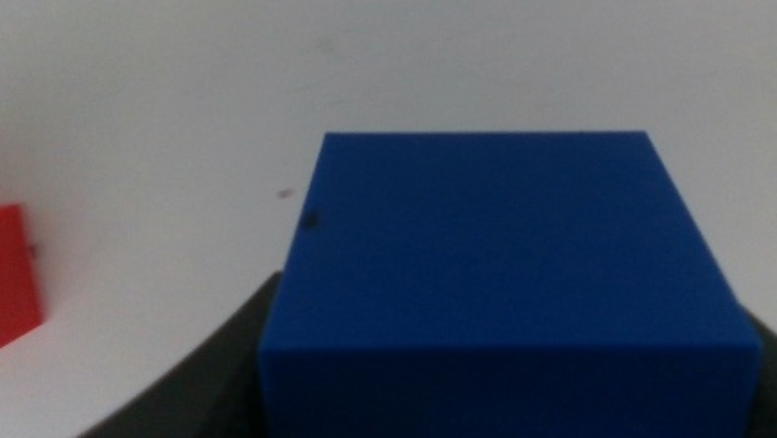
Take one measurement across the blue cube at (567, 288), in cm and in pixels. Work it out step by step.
Physical size: about 5.8 cm
Endpoints: (279, 288), (729, 288)
Size in pixels = 729 - 279 = 450 px
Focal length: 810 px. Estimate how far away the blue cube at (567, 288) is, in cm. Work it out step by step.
Depth = focal length * physical size / size in pixels = 810 * 5.8 / 450 = 10.4 cm
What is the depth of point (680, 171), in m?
0.289
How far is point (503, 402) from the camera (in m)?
0.094
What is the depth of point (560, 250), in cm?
10.9
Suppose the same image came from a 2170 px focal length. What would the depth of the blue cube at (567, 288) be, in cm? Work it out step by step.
Depth = focal length * physical size / size in pixels = 2170 * 5.8 / 450 = 28.0 cm
